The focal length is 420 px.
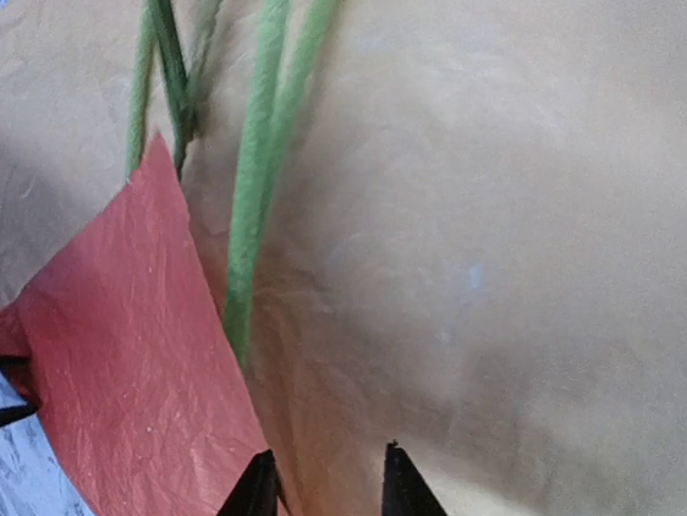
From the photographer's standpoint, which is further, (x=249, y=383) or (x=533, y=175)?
(x=249, y=383)

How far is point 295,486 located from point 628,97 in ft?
0.531

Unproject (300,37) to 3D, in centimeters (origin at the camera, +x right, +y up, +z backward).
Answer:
(-1.4, 7.5, -13.0)

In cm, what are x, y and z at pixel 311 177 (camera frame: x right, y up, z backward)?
(-1.0, 2.5, -12.9)

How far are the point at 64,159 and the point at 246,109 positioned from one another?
4.74 inches

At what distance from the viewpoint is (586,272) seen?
3.98 inches

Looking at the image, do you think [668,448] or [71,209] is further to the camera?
[71,209]

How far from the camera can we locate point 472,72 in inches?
4.40

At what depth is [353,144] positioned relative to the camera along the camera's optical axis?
124mm

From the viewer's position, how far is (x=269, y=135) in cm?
13.4

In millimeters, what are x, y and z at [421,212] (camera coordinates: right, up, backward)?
(22, 13, -117)

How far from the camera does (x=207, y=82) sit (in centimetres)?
14.5

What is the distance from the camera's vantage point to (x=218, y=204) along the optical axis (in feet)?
0.464

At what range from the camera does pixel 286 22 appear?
13.3 cm

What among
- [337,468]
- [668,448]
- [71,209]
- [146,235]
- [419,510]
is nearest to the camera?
[419,510]

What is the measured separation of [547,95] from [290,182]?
3.26 inches

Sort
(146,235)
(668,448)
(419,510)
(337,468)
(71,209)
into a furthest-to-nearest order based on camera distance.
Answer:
1. (71,209)
2. (146,235)
3. (337,468)
4. (668,448)
5. (419,510)

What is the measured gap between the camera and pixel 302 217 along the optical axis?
130mm

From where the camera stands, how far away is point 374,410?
0.121 metres

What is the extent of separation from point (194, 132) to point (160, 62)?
0.136 ft

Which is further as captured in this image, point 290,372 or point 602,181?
point 290,372

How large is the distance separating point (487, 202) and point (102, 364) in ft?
0.545

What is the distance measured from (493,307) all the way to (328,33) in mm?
101
